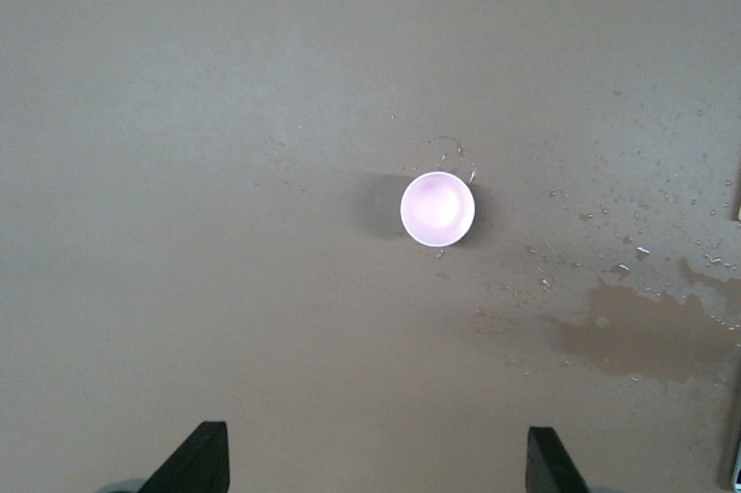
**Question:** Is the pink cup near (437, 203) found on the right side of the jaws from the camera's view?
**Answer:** yes

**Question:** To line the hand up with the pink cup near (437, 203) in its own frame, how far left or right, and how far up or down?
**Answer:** right 40 millimetres and up 92 millimetres

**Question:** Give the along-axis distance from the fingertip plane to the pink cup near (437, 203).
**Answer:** roughly 419 millimetres

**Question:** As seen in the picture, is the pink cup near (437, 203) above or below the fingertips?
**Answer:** above

